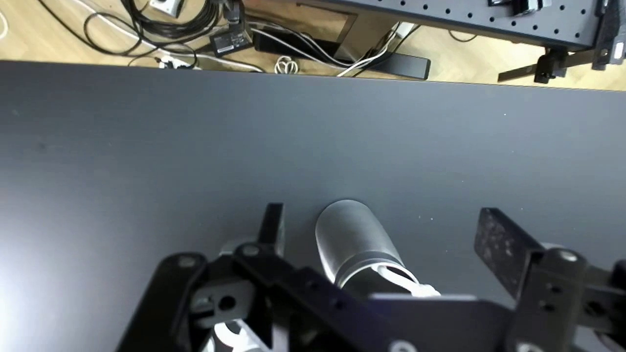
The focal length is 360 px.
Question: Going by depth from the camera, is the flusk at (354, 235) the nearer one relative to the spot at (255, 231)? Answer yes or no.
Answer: yes

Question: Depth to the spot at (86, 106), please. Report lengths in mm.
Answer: About 511 millimetres.

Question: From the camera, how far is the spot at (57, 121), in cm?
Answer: 51.3 centimetres or so.

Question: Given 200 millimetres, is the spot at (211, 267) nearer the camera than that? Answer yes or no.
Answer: yes

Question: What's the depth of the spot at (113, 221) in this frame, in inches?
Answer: About 21.2 inches from the camera.

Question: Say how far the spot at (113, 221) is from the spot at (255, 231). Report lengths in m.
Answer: I get 0.212 metres.

